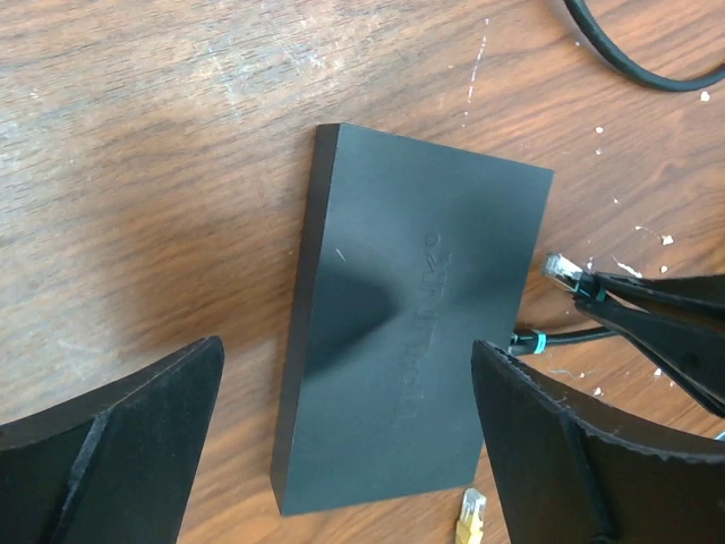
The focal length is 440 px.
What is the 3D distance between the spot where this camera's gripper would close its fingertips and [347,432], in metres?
0.054

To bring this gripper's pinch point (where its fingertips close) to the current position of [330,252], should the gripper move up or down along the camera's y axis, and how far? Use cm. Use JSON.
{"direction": "up", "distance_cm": 3.3}

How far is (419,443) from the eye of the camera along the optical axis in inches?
7.94

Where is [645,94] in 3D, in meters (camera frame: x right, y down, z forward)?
(0.145, -0.095, 0.231)

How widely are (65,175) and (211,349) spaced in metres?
0.074

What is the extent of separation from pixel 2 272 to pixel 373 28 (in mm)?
154

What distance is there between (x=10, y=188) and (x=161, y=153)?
0.150 ft

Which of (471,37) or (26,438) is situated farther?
(471,37)

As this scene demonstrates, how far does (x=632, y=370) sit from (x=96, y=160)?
32.4 cm

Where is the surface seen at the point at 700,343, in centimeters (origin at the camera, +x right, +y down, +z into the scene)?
(12.0, 2.5, 15.9)

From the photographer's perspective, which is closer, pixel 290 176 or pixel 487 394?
pixel 487 394

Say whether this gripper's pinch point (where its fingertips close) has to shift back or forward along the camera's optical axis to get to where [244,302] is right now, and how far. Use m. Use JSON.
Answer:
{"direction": "forward", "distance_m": 0.028}

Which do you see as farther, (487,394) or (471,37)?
(471,37)

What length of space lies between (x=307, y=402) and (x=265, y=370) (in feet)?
0.090

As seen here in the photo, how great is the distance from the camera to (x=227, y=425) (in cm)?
18.8

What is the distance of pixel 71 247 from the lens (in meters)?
0.148

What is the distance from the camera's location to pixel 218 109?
6.03 inches

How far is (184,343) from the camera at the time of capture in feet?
0.563

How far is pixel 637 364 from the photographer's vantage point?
29.7 cm

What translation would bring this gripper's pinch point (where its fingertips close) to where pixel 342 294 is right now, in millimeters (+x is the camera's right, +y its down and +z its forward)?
(-2, -18, 17)

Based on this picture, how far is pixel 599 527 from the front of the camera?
6.8 cm

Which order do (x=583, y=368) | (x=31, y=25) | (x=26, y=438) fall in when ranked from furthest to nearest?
(x=583, y=368), (x=31, y=25), (x=26, y=438)

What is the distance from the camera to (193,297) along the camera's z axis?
0.551 ft

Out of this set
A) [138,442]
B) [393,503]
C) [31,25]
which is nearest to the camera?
[138,442]

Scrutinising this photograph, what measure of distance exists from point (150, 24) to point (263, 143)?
0.050 meters

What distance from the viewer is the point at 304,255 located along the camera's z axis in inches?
6.85

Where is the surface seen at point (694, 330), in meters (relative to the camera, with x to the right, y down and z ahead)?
(0.122, 0.020, 0.163)
